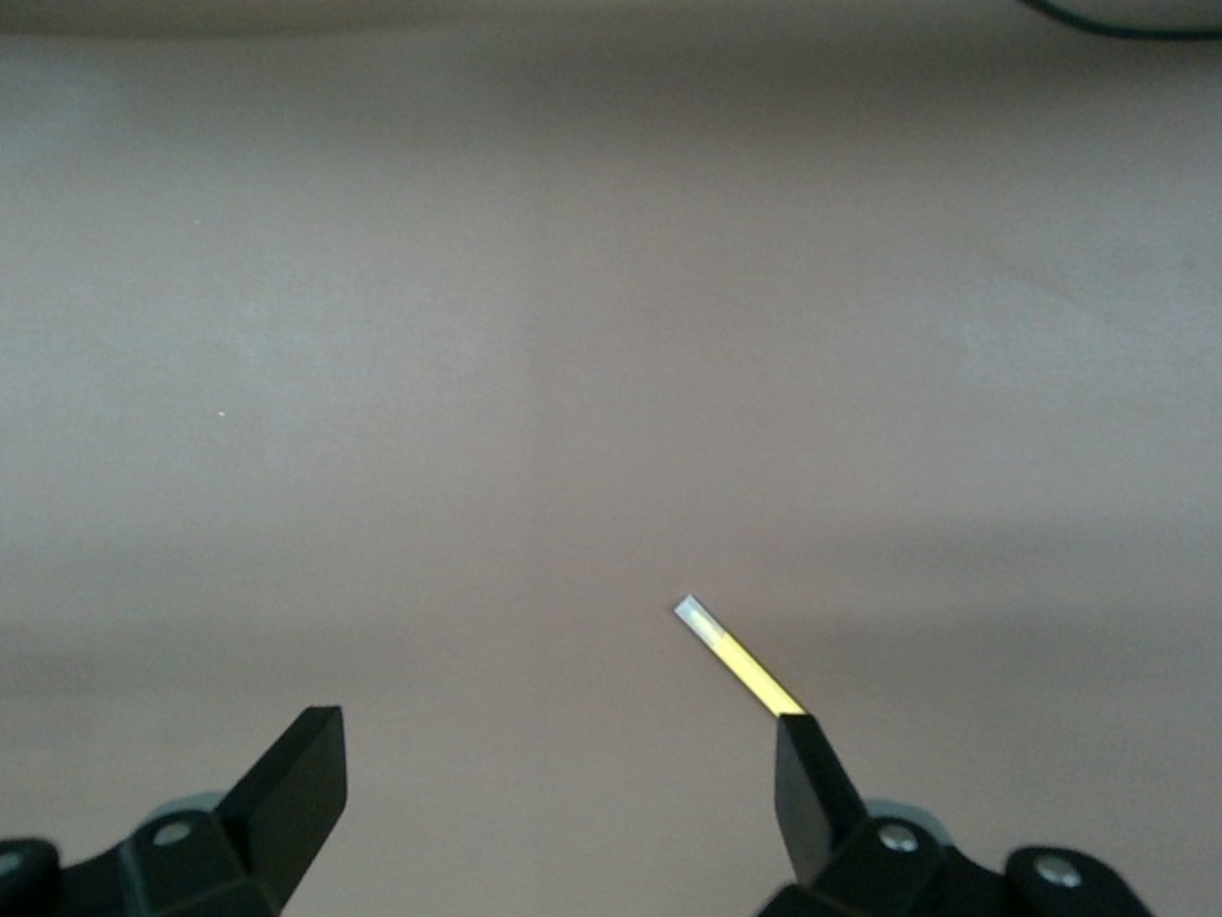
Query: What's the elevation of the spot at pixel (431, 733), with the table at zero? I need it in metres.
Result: 0.000 m
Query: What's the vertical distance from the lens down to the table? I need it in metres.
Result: 0.504 m
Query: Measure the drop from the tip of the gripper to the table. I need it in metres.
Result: 0.345 m
